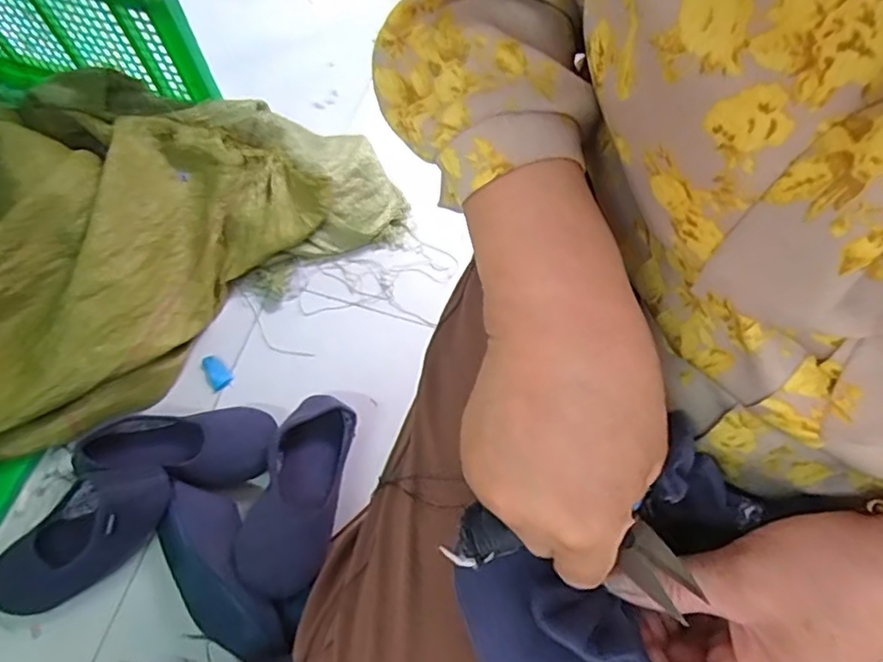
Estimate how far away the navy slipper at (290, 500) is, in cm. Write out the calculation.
Edge pixels: (338, 399), (261, 596)
Real span across the view ≈ 24.7 cm
Apparent span = √((338 − 261)² + (596 − 399)²) = 212 px
Focal length ≈ 610 px
Distance = focal length × real span / apparent span = 610 × 24.7 / 212 = 71.1 cm
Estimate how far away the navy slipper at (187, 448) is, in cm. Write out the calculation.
Edge pixels: (72, 461), (271, 444)
Real span across the view ≈ 25.3 cm
Apparent span = √((271 − 72)² + (461 − 444)²) = 200 px
Distance = focal length × real span / apparent span = 610 × 25.3 / 200 = 77.2 cm
